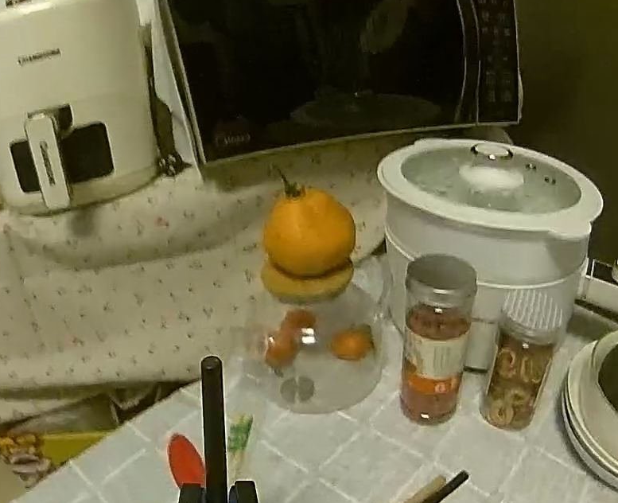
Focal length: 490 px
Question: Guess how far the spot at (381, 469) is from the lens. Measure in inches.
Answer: approx. 16.2 in

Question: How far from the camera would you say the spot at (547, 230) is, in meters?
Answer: approx. 0.399 m

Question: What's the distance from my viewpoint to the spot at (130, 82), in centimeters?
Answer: approx. 66.2 cm

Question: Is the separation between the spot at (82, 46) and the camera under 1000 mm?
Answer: yep

